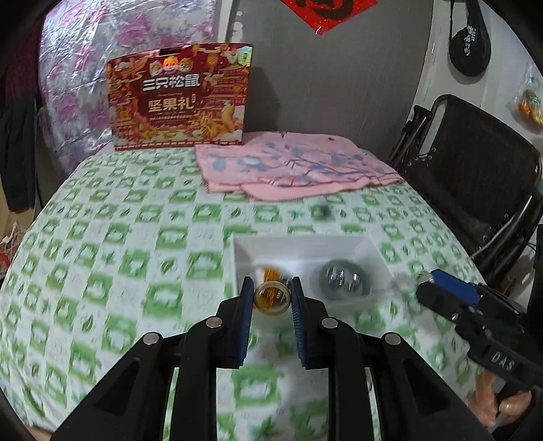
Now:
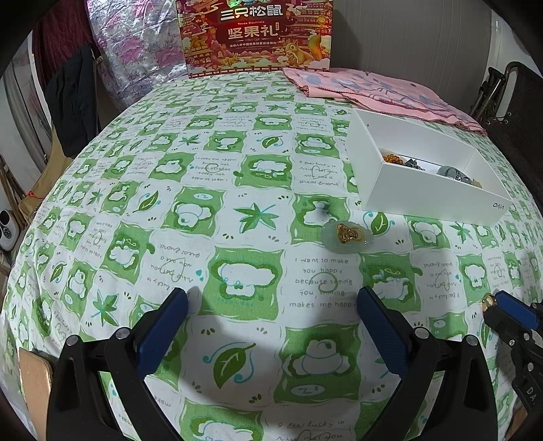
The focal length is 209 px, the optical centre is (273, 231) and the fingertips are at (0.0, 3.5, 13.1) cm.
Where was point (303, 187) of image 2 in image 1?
[190, 315]
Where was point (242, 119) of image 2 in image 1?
[147, 234]
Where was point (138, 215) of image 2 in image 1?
[83, 335]
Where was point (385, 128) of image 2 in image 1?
[263, 245]
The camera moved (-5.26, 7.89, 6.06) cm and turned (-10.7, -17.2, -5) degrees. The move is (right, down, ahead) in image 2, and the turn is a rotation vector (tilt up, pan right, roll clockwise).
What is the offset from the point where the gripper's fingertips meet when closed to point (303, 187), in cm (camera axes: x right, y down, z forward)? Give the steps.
Match in image 1: (190, 315)
Lens distortion: too large to triangulate
Estimated depth ≈ 16.1 cm
Right of the camera = (x - centre x) × depth / focal length = (303 - 273) × 16.1 / 209 = 2.3 cm
Down from the camera = (y - centre y) × depth / focal length = (187 - 231) × 16.1 / 209 = -3.4 cm
From the fingertips = (right, down, depth) - fingertips = (2.3, -3.4, 16.1) - (0.0, 3.5, 13.1) = (2.3, -6.9, 3.0) cm
Would the fingertips close on that exact spot? no
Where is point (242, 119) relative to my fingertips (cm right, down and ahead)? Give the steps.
Match in image 1: (147, 234)
Lens distortion: too large to triangulate
Estimated depth ≈ 23.2 cm
Right of the camera ≈ -3.8 cm
Down from the camera ≈ -13.9 cm
From the fingertips = (right, down, depth) - fingertips = (-3.8, -13.9, 23.2) - (0.0, 3.5, 13.1) = (-3.8, -17.4, 10.1) cm
Would the fingertips close on that exact spot? no
